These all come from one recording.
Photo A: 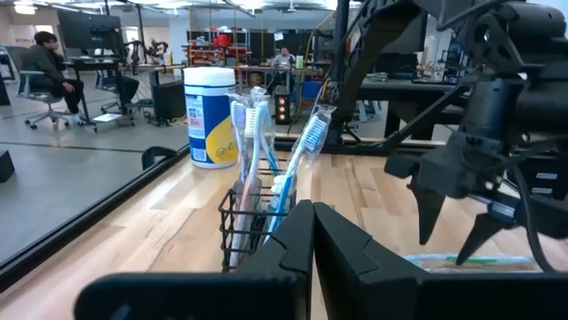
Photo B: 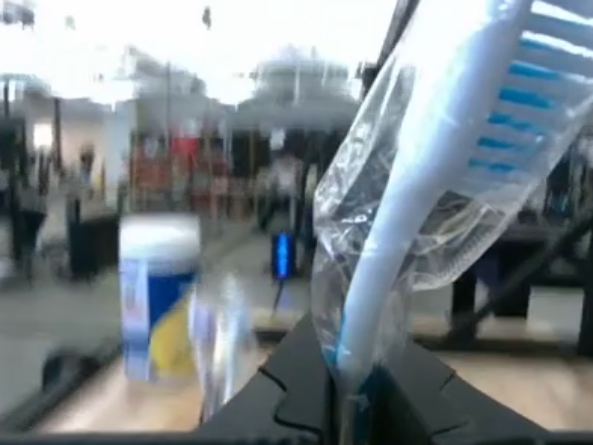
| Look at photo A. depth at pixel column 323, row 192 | 0.401 m |
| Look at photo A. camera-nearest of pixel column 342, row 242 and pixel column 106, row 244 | pixel column 342, row 242 |
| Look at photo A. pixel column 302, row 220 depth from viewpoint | 0.086 m |
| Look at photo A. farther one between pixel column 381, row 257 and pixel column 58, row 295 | pixel column 58, row 295 |
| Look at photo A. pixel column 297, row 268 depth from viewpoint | 0.059 m |
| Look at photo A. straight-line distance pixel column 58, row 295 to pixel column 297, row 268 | 0.268 m |
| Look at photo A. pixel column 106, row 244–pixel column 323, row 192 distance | 0.262 m |
